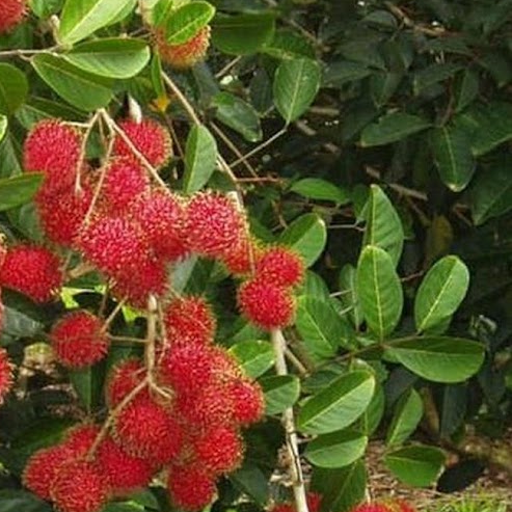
- length estimate for the cluster of rambutan located at (x=151, y=219): 0.21 meters.
- the cluster of rambutan located at (x=151, y=219) to the fruit stem located at (x=302, y=501) straight line: 0.34 meters.
